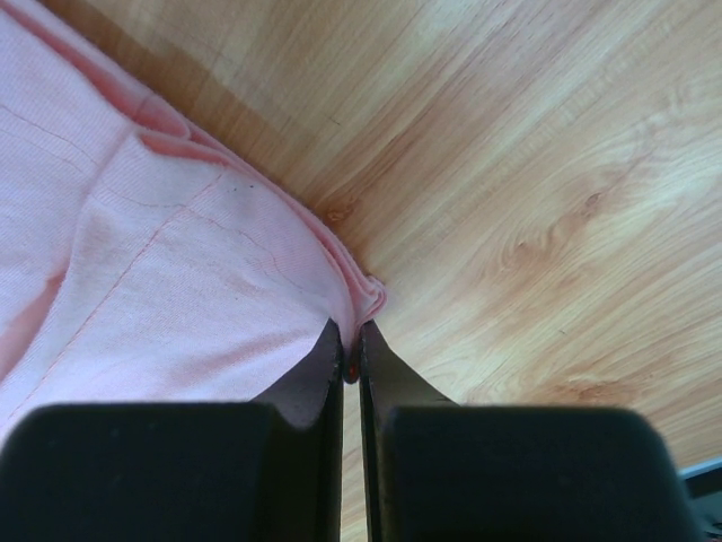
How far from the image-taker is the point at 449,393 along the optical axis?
18.4cm

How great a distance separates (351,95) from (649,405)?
7.60 inches

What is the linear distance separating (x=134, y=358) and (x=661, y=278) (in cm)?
18.8

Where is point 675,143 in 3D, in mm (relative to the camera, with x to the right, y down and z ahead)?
(80, -31, 108)

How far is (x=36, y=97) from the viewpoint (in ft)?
0.319

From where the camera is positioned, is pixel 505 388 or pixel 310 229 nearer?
pixel 310 229

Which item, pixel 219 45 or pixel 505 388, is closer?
pixel 219 45

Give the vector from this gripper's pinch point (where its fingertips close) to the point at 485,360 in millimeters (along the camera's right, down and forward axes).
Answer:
(51, 15, 19)

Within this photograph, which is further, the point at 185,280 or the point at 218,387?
the point at 218,387

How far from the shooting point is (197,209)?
12.2 centimetres

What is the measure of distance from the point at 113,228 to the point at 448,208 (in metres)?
0.095

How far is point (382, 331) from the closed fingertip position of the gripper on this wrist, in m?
0.012

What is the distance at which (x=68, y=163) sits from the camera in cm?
10.9

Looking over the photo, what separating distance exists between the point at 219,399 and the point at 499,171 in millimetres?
144

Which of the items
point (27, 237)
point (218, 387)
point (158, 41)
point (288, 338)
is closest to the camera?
point (158, 41)

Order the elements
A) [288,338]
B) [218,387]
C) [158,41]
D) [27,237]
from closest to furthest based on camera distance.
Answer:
[158,41], [27,237], [288,338], [218,387]

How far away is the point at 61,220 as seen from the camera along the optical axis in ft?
0.399

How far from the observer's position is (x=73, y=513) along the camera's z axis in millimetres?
30

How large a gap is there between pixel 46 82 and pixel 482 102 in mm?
97

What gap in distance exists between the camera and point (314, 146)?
10.6 centimetres

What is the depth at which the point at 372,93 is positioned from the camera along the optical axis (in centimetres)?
9.8

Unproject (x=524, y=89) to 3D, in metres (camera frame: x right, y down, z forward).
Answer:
(0.038, -0.040, 0.098)

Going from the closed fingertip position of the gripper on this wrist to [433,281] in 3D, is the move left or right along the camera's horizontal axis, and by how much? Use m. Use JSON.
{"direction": "right", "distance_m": 0.026}

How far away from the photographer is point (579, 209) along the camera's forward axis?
0.396 ft

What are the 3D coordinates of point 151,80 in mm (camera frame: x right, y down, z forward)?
(-45, -41, 95)

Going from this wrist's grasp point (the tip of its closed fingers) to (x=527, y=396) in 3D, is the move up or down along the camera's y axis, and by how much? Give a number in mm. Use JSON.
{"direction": "down", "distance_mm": 35}

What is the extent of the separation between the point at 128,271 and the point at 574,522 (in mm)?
138
